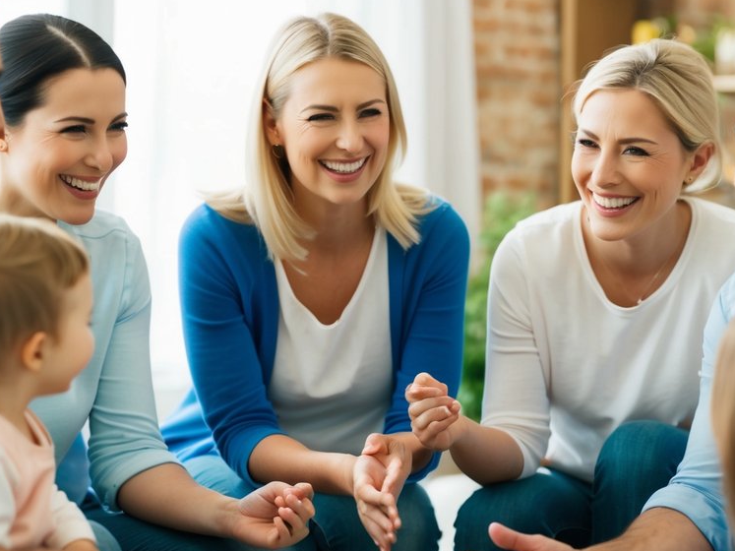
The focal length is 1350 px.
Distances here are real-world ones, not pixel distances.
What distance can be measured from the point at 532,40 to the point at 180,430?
2.89m

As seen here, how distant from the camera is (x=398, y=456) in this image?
225cm

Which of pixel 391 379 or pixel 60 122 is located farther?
pixel 391 379

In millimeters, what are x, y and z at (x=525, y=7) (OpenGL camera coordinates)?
(594, 1004, -5059)

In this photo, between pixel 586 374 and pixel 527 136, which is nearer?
pixel 586 374

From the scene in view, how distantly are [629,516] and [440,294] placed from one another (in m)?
0.56

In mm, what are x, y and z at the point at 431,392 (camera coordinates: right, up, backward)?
(102, -186, -2147)

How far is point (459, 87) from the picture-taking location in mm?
4682

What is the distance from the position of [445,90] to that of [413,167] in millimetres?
310

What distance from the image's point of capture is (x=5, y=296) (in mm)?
1569

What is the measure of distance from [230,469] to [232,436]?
81 millimetres

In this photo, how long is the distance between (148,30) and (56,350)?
235 centimetres

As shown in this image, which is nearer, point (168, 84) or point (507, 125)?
point (168, 84)

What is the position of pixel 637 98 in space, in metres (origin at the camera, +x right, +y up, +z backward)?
(0.48, 0.31, -2.39)

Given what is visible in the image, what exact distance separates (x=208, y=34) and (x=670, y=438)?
7.23 ft

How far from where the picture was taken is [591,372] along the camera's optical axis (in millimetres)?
2463

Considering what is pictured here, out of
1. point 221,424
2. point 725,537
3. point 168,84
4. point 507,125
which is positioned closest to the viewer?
point 725,537

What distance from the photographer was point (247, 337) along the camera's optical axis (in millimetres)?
2460

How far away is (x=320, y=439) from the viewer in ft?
8.36

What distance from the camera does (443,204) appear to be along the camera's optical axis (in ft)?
8.60

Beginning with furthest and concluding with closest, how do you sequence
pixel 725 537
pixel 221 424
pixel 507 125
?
pixel 507 125, pixel 221 424, pixel 725 537

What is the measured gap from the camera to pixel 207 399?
246 cm

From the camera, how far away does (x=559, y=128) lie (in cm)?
521
